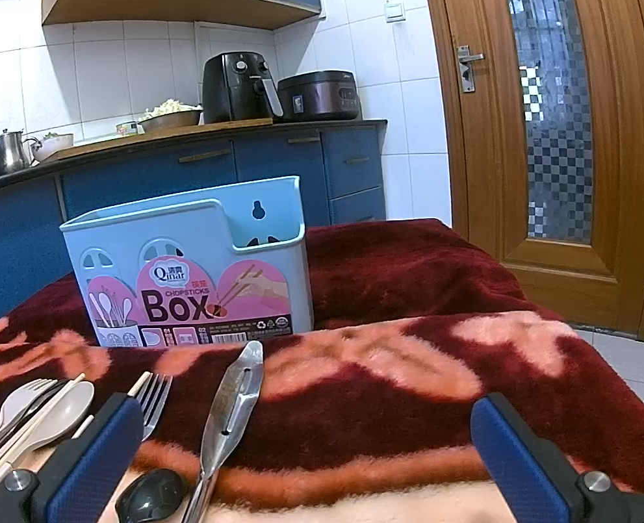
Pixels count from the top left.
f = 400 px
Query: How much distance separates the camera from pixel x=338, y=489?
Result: 14.2 cm
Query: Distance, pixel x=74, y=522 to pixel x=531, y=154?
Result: 150.6 cm
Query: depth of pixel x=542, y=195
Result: 127.3 cm
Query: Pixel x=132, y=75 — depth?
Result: 120.8 cm
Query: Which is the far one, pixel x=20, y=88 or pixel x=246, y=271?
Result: Pixel x=20, y=88
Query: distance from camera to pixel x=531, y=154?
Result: 125.3 cm
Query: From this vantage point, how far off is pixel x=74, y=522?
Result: 5.7 cm
